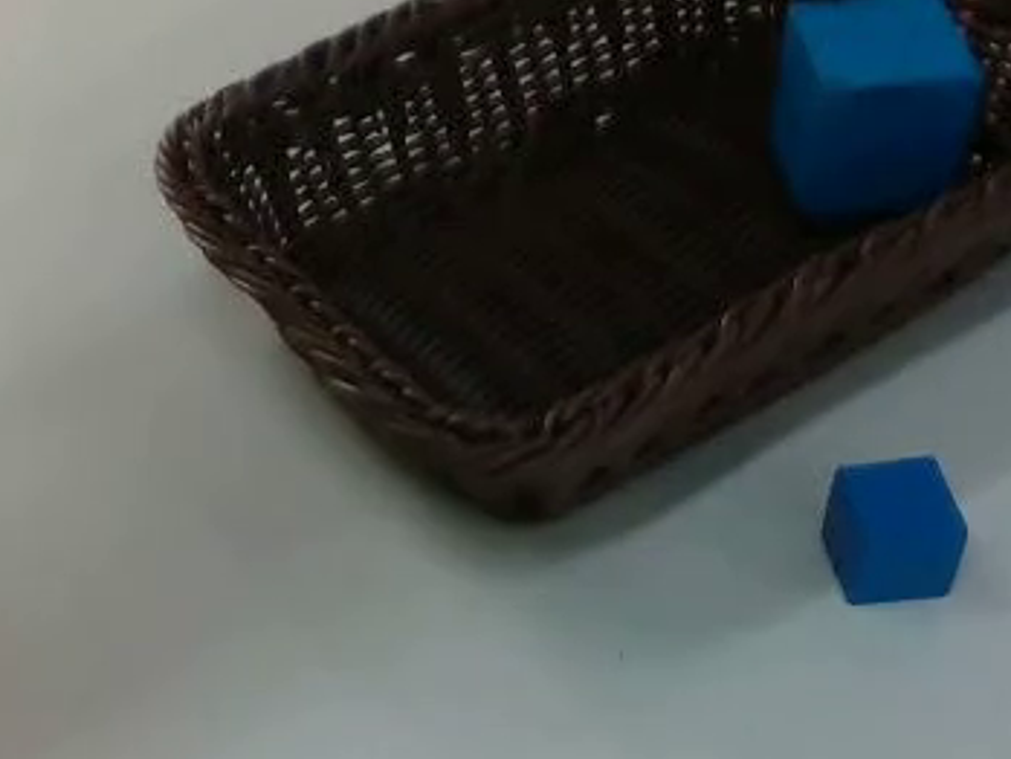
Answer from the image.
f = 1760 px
1. Suppose the planner flips the frame vertically. Which side, right or left, holds the large cube at (876,99)?
right
2. If the camera pans right, will the small blue cube at (893,525) drift toward the middle of the frame?
yes
3. Which half of the photo could you skip when looking for the large cube at (876,99), right or left?
left
